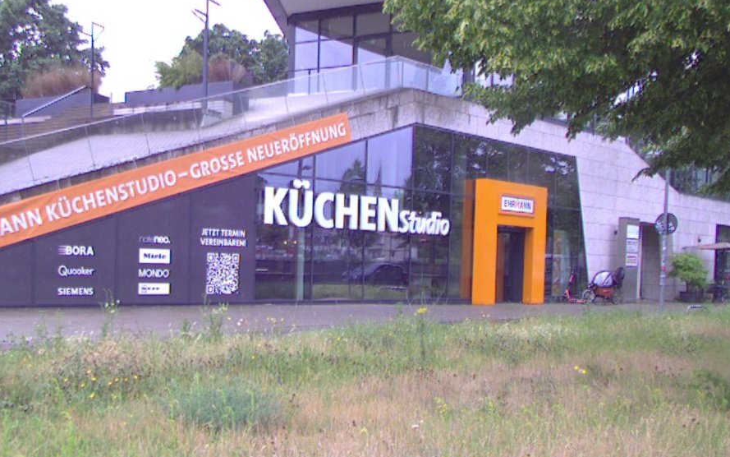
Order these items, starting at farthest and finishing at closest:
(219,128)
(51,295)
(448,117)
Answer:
1. (448,117)
2. (219,128)
3. (51,295)

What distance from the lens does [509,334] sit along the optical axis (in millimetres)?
13003

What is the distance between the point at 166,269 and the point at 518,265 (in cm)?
1519

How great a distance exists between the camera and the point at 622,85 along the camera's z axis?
10905mm

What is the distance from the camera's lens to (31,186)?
16.7m

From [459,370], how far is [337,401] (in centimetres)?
263

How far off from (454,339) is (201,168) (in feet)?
31.0

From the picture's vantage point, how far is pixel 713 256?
142ft

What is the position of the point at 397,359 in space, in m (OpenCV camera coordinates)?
(0.37, 1.50, 9.73)

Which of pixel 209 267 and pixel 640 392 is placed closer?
pixel 640 392

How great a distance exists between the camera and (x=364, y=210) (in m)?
23.6

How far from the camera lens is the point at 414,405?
7.16 m

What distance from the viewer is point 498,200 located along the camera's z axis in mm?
28079

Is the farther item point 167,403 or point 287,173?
point 287,173

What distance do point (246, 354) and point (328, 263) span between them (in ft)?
150

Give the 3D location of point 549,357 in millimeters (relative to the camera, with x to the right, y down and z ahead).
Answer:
(2315, 1594, 10752)

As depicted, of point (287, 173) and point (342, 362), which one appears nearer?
point (342, 362)

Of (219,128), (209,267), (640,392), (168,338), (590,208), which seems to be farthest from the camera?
(590,208)

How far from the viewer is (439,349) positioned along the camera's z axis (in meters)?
11.2

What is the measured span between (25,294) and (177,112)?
7.76 meters

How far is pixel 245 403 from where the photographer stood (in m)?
6.21

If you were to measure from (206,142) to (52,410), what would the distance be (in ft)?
47.5

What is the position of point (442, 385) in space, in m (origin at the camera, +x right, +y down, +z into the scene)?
(0.76, 1.52, 8.28)
